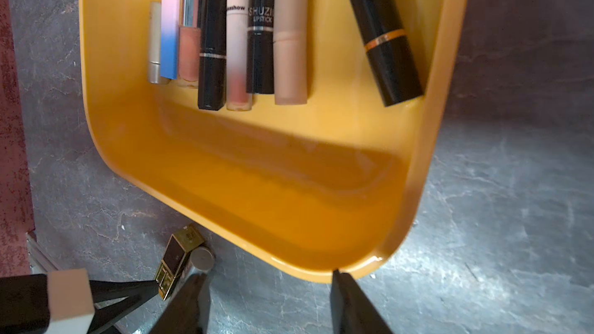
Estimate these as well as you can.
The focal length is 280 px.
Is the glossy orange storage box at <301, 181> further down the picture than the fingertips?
nope
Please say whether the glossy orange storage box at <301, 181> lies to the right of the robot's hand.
yep
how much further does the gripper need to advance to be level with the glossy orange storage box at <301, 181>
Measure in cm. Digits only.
9.7
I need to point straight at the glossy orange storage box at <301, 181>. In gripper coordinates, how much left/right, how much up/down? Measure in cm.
right: 2.3, down: 2.8
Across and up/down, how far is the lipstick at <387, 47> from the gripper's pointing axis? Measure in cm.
right: 5.8, up: 6.1
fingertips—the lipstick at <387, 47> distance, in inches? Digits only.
4.5
